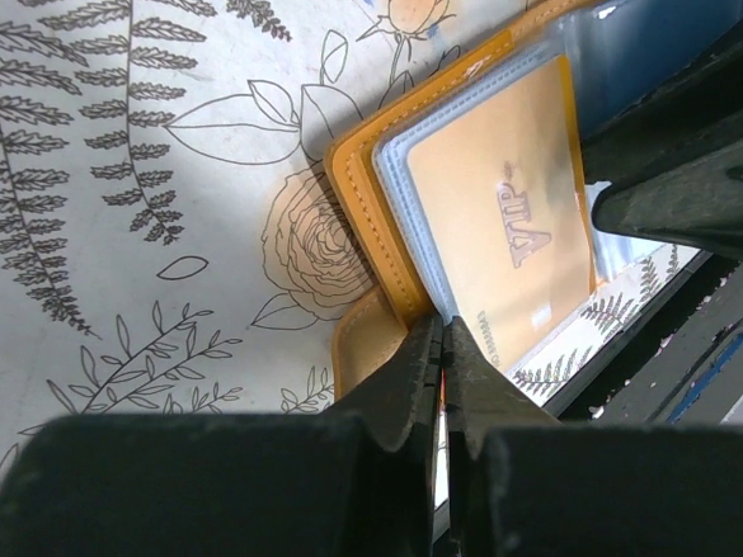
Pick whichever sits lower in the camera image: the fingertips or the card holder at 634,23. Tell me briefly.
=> The fingertips are lower in the camera image.
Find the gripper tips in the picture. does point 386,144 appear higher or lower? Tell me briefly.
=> Point 386,144 is higher in the picture.
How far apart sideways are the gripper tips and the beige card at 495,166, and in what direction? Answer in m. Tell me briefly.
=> 0.014 m right or so.
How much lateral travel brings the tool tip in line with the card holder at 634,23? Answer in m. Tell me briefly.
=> Roughly 0.054 m right.
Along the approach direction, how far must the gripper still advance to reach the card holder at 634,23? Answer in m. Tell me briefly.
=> 0.065 m forward.
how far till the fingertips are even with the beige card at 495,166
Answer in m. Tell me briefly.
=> 0.025 m along the approach axis.
